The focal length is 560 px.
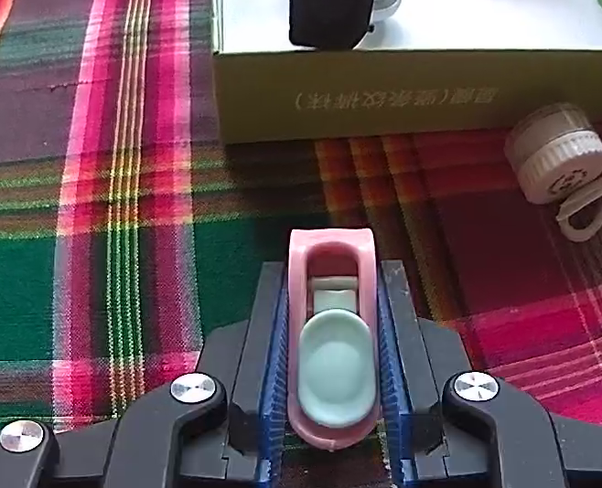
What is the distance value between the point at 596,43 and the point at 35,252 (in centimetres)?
21.5

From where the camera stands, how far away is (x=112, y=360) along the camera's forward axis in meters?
0.131

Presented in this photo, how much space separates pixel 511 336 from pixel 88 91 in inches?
5.81

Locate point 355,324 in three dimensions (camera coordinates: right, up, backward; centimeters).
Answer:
(1.0, -1.5, -10.5)

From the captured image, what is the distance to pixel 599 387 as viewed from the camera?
0.131m

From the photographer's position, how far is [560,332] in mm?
139

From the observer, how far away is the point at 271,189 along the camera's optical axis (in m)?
0.157

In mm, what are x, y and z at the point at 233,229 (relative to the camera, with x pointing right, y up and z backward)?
(-18, 4, -150)

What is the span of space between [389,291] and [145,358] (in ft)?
0.206

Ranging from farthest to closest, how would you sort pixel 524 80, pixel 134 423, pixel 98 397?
pixel 524 80 > pixel 98 397 > pixel 134 423

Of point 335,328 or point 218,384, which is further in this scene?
point 335,328

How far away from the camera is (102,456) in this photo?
0.074 m

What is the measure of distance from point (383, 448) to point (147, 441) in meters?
0.069

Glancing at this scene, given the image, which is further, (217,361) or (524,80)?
(524,80)

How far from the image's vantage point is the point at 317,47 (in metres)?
0.124

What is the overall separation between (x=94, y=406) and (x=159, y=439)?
63 millimetres

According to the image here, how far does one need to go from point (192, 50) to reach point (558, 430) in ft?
0.525

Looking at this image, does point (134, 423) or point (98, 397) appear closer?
point (134, 423)

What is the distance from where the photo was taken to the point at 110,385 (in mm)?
129

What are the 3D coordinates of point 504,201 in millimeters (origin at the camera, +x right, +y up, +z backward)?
(60, 11, -158)

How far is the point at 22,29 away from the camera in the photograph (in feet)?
0.603

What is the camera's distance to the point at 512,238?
15.3 cm

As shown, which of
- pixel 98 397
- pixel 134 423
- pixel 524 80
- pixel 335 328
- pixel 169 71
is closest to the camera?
pixel 134 423
